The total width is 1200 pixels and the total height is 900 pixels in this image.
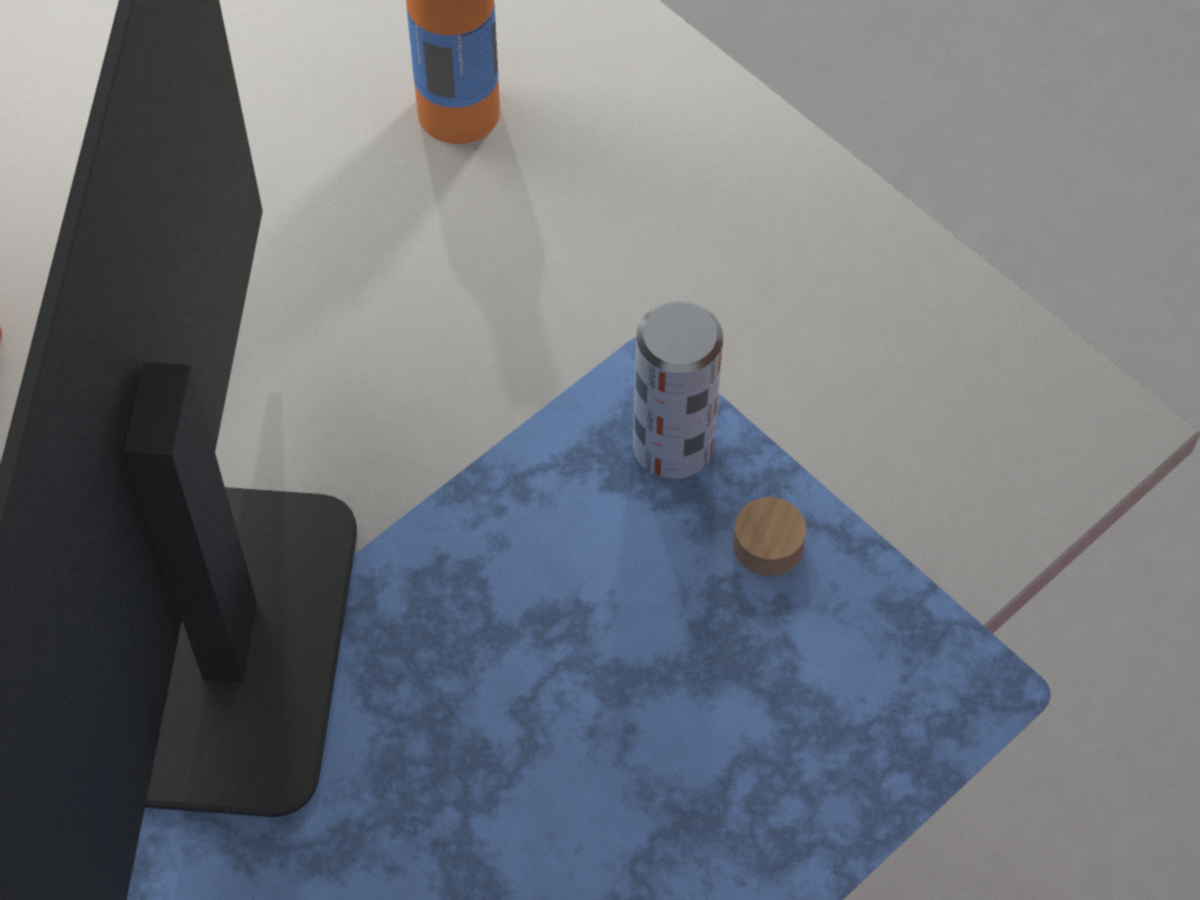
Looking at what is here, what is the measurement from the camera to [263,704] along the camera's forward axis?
1358mm

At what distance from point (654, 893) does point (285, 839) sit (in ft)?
0.726

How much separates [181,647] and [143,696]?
0.512 ft

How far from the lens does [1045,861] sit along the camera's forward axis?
83.96 inches

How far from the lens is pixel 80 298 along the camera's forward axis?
1042mm

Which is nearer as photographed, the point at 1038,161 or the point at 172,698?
the point at 172,698

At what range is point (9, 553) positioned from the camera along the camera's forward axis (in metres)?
0.959

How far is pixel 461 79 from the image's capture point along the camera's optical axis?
1.539 metres

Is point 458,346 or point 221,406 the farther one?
point 458,346

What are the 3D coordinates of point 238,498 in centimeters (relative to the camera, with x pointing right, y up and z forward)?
(-23.2, -3.1, 143.3)

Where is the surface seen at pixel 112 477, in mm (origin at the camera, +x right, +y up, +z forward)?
(-246, -14, 1123)

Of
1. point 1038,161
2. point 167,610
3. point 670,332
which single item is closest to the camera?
point 167,610

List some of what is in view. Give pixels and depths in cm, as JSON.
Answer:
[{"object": "can", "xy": [676, 389], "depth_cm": 135.6}, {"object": "monitor", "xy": [152, 498], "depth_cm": 117.5}]

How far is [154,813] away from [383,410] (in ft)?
1.019

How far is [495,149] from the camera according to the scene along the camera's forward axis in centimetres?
159.5

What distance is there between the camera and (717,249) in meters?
1.550

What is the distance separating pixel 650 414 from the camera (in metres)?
1.391

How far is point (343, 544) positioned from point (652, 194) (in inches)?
13.83
